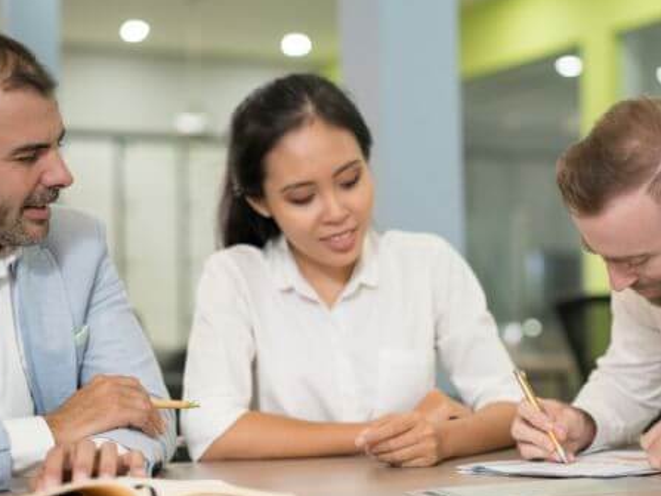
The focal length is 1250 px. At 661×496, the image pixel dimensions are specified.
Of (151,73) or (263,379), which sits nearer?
(263,379)

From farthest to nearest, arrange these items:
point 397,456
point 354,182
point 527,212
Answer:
point 527,212, point 354,182, point 397,456

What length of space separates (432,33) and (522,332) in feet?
21.2

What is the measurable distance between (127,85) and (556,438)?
808 centimetres

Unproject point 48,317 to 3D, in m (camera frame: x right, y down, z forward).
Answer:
(-0.49, 0.12, 2.20)

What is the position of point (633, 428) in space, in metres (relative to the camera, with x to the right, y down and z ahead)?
(0.58, 0.35, 2.39)

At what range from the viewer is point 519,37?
30.4 feet

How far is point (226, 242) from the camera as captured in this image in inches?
112

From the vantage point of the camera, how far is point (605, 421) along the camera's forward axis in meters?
2.30

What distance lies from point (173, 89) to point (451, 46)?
22.1 feet

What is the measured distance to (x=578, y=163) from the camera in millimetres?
2011

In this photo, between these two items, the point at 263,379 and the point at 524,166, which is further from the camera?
the point at 524,166

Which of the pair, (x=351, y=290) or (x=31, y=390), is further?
(x=351, y=290)

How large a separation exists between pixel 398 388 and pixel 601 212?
78cm

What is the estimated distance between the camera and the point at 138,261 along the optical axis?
958cm

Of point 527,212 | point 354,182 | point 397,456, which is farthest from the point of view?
point 527,212

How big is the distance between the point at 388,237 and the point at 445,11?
2.50ft

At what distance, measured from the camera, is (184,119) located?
9.70 m

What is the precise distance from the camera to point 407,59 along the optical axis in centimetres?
315

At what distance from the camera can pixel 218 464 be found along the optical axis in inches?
90.7

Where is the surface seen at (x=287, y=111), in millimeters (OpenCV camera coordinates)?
(-88, -281, 2591)

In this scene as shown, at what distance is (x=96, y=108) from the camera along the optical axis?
1002cm

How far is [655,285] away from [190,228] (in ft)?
24.9
